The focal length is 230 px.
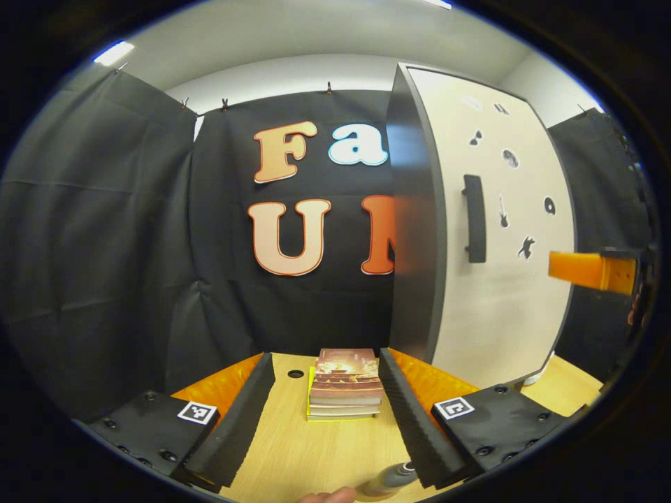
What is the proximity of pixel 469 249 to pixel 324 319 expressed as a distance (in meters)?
0.674

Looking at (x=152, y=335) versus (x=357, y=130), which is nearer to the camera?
(x=152, y=335)

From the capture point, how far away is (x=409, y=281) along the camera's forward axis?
0.497m

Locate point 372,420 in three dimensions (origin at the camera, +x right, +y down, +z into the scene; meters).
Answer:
(0.101, 0.491, 0.414)

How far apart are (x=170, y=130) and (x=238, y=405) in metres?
1.143

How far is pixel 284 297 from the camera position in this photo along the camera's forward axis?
0.852 meters

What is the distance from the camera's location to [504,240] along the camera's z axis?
1.001 feet

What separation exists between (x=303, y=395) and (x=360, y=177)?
881mm

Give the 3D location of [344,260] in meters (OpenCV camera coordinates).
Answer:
(0.032, 0.036, 0.824)

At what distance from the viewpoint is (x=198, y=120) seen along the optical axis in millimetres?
802

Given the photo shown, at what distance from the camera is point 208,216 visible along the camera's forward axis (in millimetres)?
827

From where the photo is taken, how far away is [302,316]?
850 mm

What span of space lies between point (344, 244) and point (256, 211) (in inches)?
14.90

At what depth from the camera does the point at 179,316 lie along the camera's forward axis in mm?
666

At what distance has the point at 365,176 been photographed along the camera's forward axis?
0.828m

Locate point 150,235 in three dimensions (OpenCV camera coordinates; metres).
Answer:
(-0.651, -0.070, 0.599)

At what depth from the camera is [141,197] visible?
0.556 meters

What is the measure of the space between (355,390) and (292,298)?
1.631 ft

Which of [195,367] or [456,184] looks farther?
[195,367]

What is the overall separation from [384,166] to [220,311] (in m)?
0.953

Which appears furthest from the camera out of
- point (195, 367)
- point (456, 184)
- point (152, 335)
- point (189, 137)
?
point (189, 137)

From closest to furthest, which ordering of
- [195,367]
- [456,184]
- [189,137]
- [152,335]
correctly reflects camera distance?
[456,184], [152,335], [195,367], [189,137]
